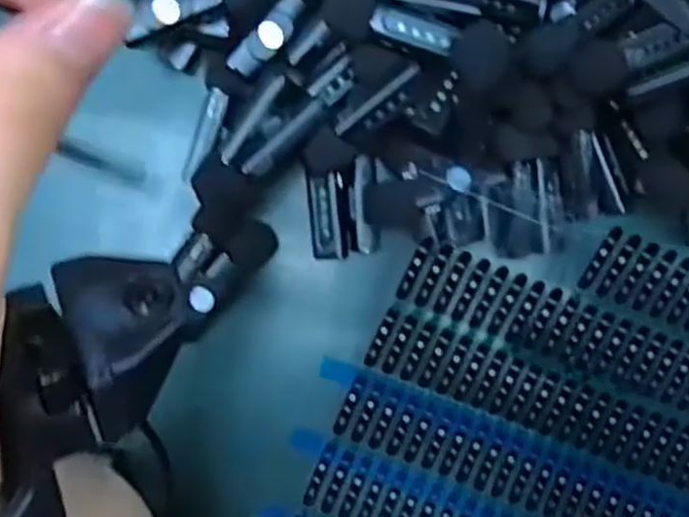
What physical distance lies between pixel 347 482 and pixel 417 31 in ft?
0.677

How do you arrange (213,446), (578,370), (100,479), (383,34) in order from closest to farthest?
(100,479)
(383,34)
(578,370)
(213,446)

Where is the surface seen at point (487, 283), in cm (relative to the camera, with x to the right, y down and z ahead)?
(6.3, 1.1, 32.6)

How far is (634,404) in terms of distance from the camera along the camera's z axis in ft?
1.126

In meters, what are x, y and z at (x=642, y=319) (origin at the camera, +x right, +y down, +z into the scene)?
(0.134, 0.027, 0.328)

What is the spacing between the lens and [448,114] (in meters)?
0.311

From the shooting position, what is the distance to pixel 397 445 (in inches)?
13.91

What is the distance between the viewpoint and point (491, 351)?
1.108ft

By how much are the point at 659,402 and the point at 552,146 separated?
0.130 meters

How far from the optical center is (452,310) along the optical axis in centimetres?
33.1

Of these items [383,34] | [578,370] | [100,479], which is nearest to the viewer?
[100,479]

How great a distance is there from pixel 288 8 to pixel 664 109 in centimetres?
17.3

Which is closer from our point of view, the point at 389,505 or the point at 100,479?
the point at 100,479

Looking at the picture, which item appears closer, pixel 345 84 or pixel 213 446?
pixel 345 84

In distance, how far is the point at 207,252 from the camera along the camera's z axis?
0.342m

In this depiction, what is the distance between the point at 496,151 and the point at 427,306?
0.249ft

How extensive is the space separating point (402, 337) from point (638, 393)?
114mm

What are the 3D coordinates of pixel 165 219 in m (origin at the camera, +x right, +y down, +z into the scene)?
(-0.091, -0.021, 0.394)

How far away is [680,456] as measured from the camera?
0.349 metres

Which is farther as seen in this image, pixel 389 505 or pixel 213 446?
pixel 213 446

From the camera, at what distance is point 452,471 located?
0.354 metres

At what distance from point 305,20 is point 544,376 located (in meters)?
0.194

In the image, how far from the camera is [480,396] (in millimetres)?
345
